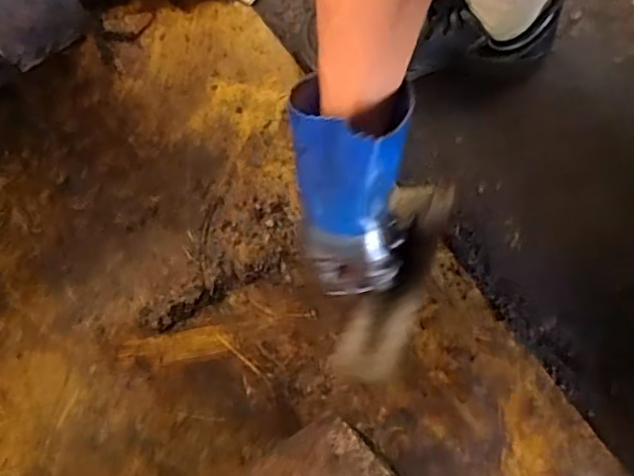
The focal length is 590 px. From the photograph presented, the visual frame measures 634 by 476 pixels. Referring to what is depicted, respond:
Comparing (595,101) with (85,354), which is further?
(595,101)

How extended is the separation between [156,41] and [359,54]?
367 millimetres

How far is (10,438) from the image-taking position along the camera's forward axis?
0.534 metres

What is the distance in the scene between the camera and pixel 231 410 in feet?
1.820

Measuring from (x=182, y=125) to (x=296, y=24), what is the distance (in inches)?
7.37

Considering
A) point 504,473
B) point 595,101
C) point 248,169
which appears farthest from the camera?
point 595,101

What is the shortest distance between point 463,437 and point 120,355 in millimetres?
337

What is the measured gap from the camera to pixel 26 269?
0.581 m

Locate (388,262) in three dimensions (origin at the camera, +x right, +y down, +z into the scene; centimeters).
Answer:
(5.9, 2.0, 49.6)

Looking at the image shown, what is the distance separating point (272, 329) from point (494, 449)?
23.6cm

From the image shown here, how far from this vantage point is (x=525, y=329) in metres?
0.595

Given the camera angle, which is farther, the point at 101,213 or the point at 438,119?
the point at 438,119

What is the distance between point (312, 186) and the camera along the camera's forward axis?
45.1 centimetres

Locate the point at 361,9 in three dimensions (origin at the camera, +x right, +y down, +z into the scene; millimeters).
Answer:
(27, -139, 362)

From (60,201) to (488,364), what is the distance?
1.529 feet

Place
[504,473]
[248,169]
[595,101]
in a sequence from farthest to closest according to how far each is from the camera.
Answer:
[595,101]
[248,169]
[504,473]

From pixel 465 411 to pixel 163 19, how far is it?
1.754 ft

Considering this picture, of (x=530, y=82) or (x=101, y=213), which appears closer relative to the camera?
(x=101, y=213)

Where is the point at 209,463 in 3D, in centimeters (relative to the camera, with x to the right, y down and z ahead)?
(-10.0, 20.8, 53.9)

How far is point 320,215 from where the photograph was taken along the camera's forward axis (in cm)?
46.6

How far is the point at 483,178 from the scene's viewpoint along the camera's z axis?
0.667 m

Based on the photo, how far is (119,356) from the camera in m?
0.563

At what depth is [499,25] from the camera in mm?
581
